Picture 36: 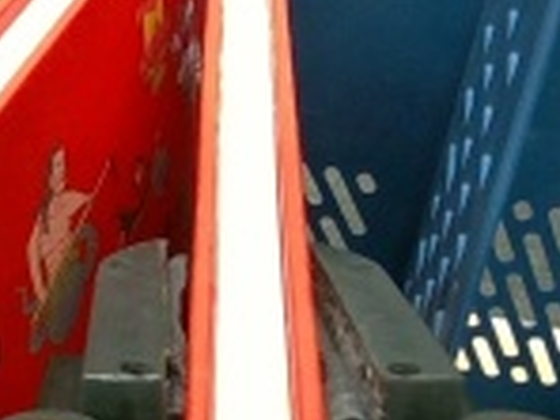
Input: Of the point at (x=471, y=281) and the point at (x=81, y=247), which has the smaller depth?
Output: the point at (x=81, y=247)
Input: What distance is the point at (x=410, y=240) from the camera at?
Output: 28.6 centimetres
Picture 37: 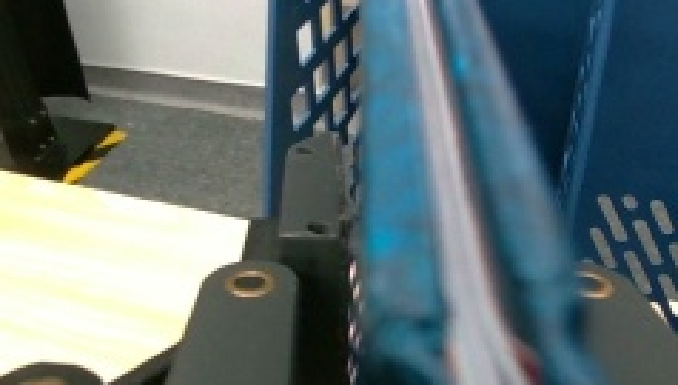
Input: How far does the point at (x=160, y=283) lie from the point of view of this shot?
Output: 42.7 centimetres
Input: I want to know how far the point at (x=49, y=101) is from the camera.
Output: 173.2 centimetres
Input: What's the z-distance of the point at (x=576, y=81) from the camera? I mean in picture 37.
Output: 23.3 centimetres
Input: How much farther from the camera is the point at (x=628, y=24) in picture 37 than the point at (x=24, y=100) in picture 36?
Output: 11.3 centimetres
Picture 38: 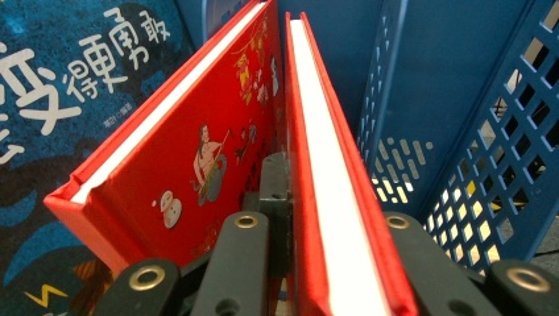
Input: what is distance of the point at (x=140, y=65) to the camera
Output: 18.0 centimetres
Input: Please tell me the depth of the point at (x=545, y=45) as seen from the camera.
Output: 16.2 centimetres
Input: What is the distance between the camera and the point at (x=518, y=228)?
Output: 14.8 centimetres
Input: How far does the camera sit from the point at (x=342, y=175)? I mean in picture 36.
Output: 27.6 centimetres
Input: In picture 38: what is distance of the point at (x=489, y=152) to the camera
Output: 18.5 centimetres
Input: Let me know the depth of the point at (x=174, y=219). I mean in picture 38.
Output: 8.0 centimetres
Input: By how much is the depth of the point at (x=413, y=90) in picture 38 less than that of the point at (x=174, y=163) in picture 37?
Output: 134.1 centimetres
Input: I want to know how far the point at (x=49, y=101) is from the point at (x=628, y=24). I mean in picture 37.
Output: 178.8 centimetres
